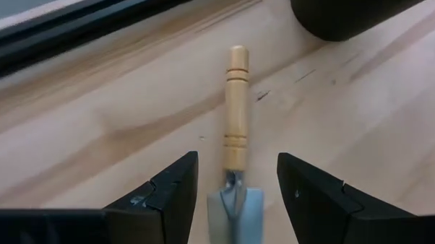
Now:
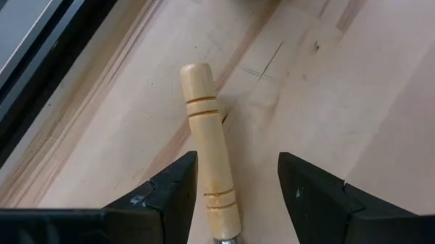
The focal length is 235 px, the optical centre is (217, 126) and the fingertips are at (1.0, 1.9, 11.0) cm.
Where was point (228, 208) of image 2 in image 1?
[246, 151]
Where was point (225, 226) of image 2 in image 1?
[239, 161]
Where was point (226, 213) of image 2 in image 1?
[242, 152]
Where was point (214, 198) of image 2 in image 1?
[235, 139]
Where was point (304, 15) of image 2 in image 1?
[333, 61]
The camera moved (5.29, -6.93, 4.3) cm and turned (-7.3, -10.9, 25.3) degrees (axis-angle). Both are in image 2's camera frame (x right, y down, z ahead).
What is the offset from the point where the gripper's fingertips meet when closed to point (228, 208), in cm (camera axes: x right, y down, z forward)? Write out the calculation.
Match in image 1: (246, 151)
Lens distortion: small
Without the rotation = (246, 151) rotated by (7.3, 10.9, -25.3) degrees = (293, 97)
Parallax in y = 97 − 208 = -111 px
Pixels from centre = 97 − 126 = -29 px
Depth = (focal length × move down − pixels from centre × move ahead) ÷ parallax = (235 × (-6.93) − (-29) × 4.3) ÷ (-111) = (-1628.55 − (-124.7)) ÷ (-111) = -1503.85 ÷ (-111) = 13.5 cm
Right of the camera = (x − centre x) × depth ÷ focal length = (228 − 217) × 13.5 ÷ 235 = 0.6 cm
Down from the camera = (y − centre y) × depth ÷ focal length = (208 − 126) × 13.5 ÷ 235 = 4.7 cm
From the fingertips = (right, down, depth) − fingertips = (0.6, 4.7, 13.5) − (1.0, 1.9, 11.0) = (-0.4, 2.8, 2.5) cm
If I closed now, would that point be between the fingertips? no
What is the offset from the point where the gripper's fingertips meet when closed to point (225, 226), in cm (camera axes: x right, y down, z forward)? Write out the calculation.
Match in image 1: (239, 161)
Lens distortion: small
Without the rotation = (239, 161) rotated by (7.3, 10.9, -25.3) degrees = (291, 109)
Parallax in y = 109 − 226 = -117 px
Pixels from centre = 109 − 126 = -17 px
Depth = (focal length × move down − pixels from centre × move ahead) ÷ parallax = (235 × (-6.93) − (-17) × 4.3) ÷ (-117) = (-1628.55 − (-73.1)) ÷ (-117) = -1555.45 ÷ (-117) = 13.3 cm
Right of the camera = (x − centre x) × depth ÷ focal length = (225 − 217) × 13.3 ÷ 235 = 0.5 cm
Down from the camera = (y − centre y) × depth ÷ focal length = (226 − 126) × 13.3 ÷ 235 = 5.7 cm
From the fingertips = (right, down, depth) − fingertips = (0.5, 5.7, 13.3) − (1.0, 1.9, 11.0) = (-0.5, 3.8, 2.3) cm
If I closed now, would that point be between the fingertips? no
